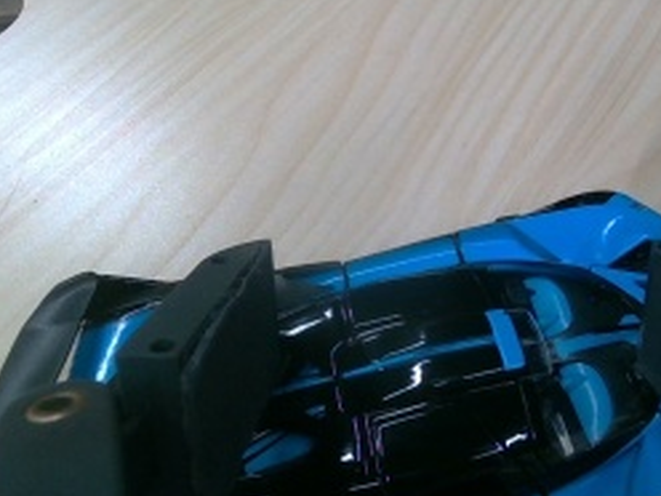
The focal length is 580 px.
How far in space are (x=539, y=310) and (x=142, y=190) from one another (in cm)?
12.8

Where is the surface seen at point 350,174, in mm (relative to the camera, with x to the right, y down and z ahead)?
(6, -22, 172)

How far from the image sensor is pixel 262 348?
0.087 m

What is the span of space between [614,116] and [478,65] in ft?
0.159

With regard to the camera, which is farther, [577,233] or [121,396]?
[577,233]

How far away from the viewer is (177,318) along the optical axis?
7.5 centimetres

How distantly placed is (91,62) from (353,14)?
0.316ft

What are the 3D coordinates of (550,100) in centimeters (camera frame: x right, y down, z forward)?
(7.0, -4.7, 17.8)

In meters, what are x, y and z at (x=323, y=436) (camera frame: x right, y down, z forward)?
(-0.001, 0.027, 0.084)

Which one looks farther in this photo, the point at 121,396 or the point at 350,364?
the point at 350,364

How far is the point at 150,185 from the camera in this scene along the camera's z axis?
18.0cm

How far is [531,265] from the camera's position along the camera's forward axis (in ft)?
0.326

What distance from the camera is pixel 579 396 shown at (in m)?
0.084

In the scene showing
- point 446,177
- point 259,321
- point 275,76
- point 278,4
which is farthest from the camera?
point 278,4

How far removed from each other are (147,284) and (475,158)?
103 mm

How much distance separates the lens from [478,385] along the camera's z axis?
0.277ft

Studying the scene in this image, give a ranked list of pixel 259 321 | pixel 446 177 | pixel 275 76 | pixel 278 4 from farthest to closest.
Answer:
pixel 278 4
pixel 275 76
pixel 446 177
pixel 259 321

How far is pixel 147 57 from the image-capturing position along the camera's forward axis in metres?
0.219

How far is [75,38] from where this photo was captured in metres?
0.231

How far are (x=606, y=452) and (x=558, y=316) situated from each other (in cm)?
2.2

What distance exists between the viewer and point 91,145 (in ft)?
0.638

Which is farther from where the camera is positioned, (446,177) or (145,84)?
(145,84)
